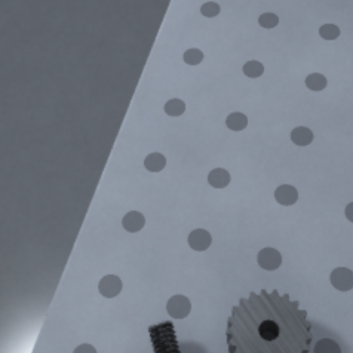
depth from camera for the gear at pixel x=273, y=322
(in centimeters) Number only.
30.3

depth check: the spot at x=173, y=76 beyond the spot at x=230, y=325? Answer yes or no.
Yes.

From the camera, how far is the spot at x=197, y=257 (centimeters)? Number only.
33.8

